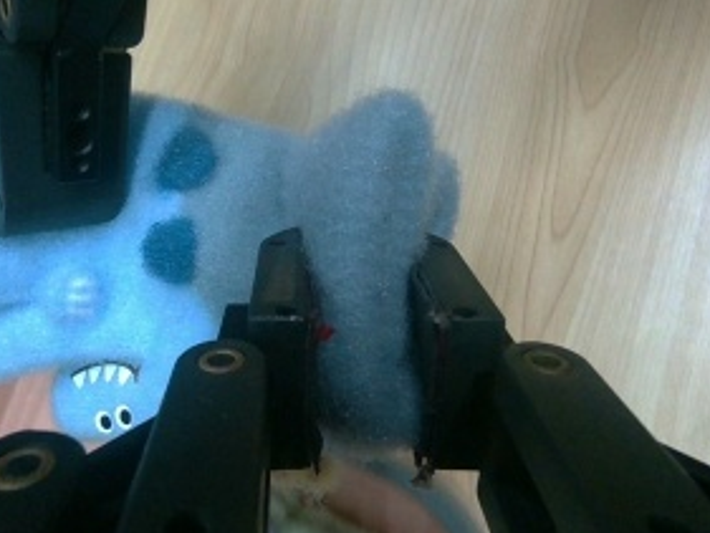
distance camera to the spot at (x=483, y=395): 72mm
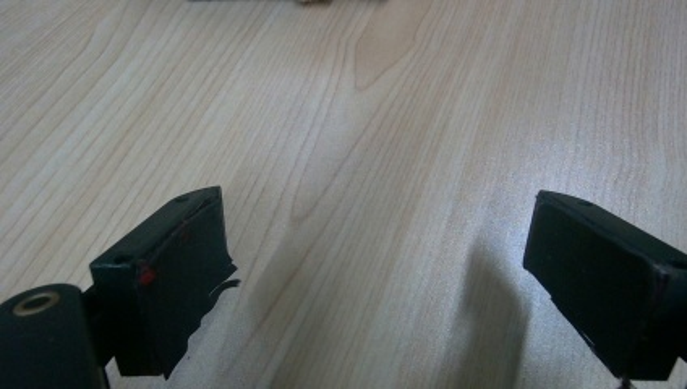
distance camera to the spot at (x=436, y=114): 132mm
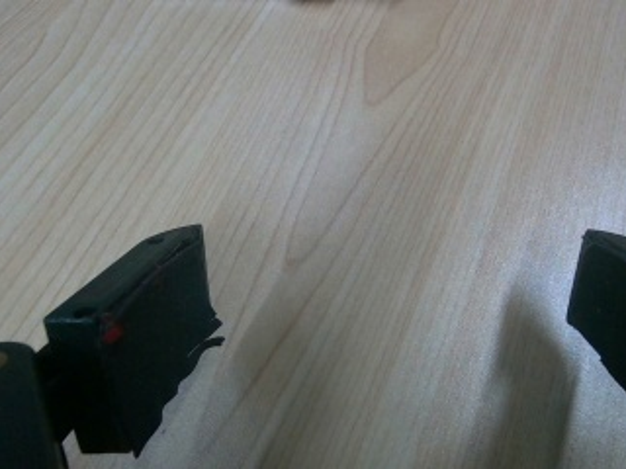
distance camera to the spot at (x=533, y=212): 114mm
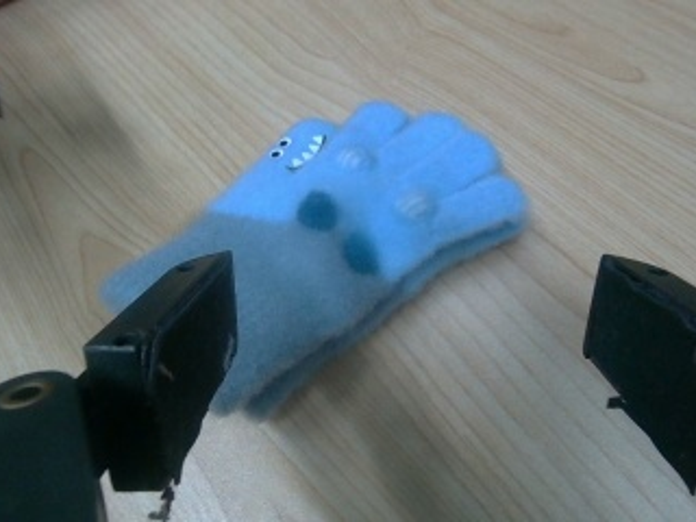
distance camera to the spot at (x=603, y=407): 142mm
